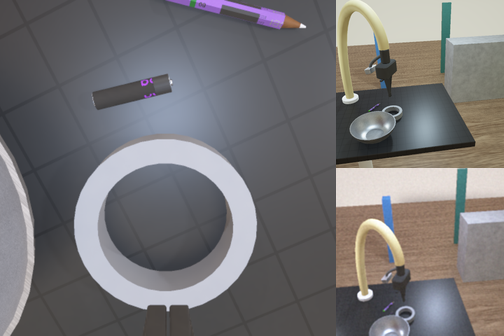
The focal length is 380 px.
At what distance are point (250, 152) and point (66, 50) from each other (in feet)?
0.401

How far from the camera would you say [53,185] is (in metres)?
0.234

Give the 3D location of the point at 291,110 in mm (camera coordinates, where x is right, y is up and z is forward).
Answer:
(72, 34, 224)

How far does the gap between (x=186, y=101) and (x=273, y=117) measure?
5.2cm

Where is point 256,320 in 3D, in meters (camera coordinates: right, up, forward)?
(0.059, -0.101, 0.254)

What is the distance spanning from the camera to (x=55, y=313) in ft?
0.828

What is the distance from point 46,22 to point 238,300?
20.6 centimetres

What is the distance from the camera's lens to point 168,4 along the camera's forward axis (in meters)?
0.212

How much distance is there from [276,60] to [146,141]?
0.088 metres

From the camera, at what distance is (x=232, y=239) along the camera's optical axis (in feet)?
0.707

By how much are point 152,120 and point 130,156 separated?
0.031 meters

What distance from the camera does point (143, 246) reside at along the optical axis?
24.2 centimetres

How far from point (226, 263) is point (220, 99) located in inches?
3.73

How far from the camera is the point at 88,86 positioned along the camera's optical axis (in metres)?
0.221

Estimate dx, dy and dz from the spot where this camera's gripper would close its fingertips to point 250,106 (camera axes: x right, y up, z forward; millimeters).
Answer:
(48, 87, 91)

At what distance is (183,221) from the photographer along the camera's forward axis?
0.239 m

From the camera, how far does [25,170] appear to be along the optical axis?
232 mm

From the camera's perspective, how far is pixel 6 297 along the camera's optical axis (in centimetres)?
21.0

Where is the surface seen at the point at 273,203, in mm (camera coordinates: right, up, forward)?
(65, -22, 236)
